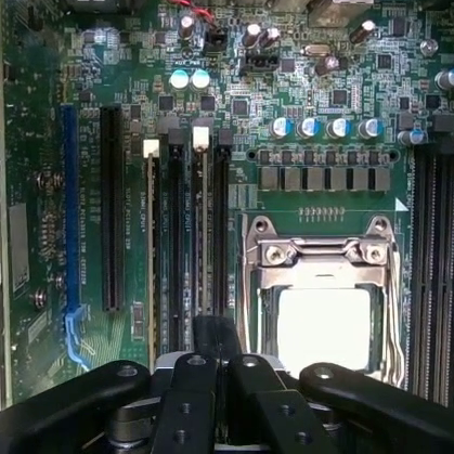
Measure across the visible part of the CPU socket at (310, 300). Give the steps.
True span ≈ 7.5 cm
Edge pixels: (238, 300), (399, 300)
Span in pixels = 399 - 238 = 161 px
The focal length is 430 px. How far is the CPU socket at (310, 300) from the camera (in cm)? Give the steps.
Distance = focal length * true span / span in pixels = 430 * 7.5 / 161 = 20.0 cm
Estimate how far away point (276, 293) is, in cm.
19.2
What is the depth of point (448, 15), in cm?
19.5
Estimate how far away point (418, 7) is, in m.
0.19
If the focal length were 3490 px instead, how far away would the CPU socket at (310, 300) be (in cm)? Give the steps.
Distance = focal length * true span / span in pixels = 3490 * 7.5 / 161 = 162.6 cm
